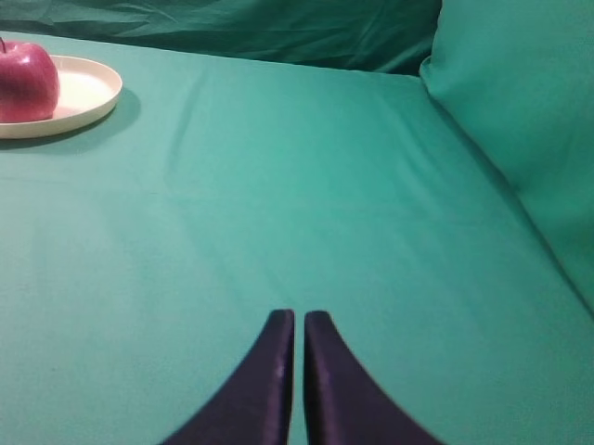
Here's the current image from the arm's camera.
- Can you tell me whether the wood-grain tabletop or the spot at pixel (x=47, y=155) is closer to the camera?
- wood-grain tabletop not found
- How far into the scene is the plate, counting from the camera? Roughly is fine. Don't use digits.
- fifty-three centimetres
